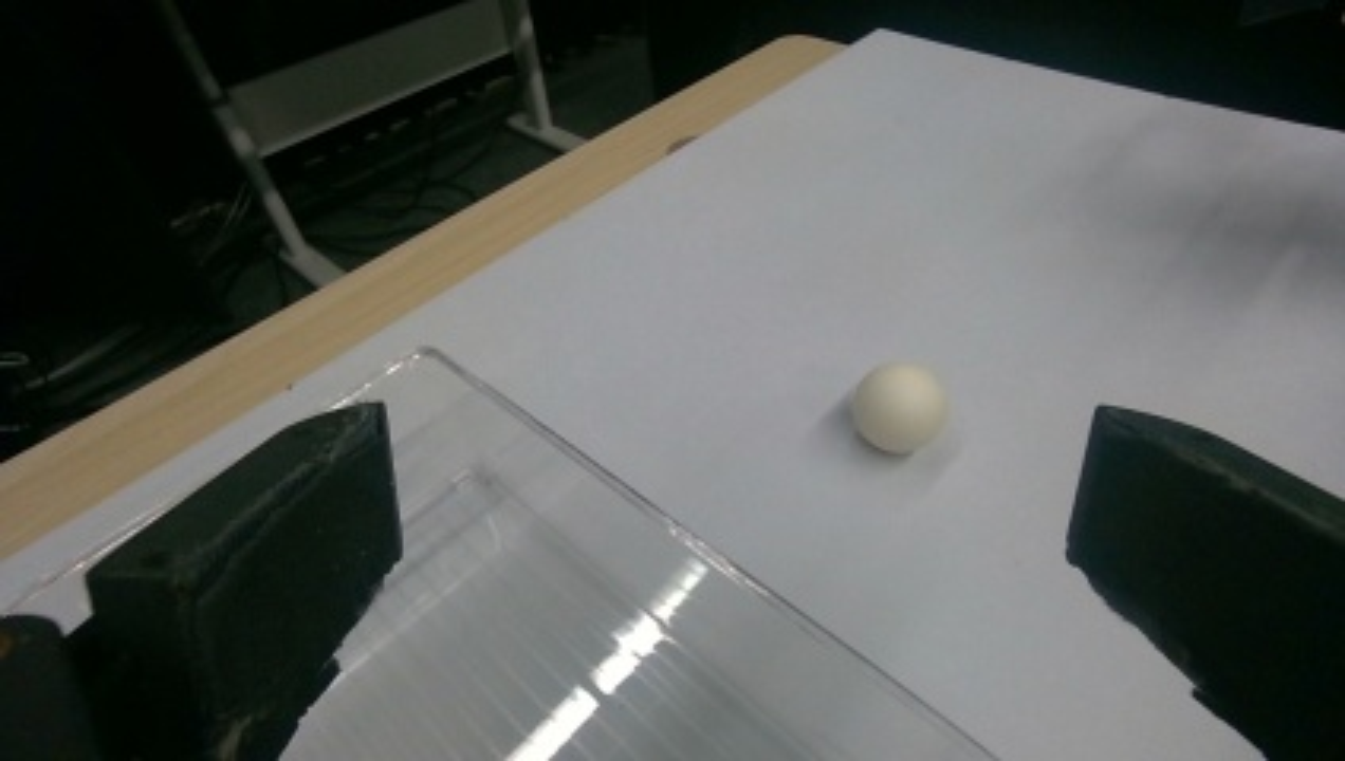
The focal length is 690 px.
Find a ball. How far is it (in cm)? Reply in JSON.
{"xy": [899, 407], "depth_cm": 29.1}
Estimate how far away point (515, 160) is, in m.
1.945
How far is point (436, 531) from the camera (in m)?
0.304
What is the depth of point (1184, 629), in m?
0.068
